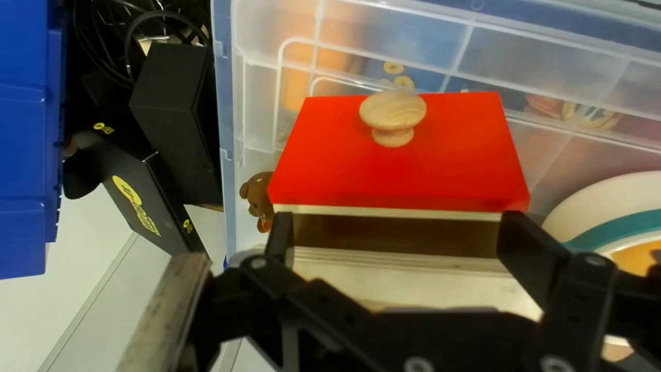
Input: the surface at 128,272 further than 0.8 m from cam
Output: Yes
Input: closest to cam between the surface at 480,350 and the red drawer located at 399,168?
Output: The surface at 480,350
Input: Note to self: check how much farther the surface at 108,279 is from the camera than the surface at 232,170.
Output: Approx. 0.812 m
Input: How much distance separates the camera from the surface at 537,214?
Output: Approx. 0.291 m
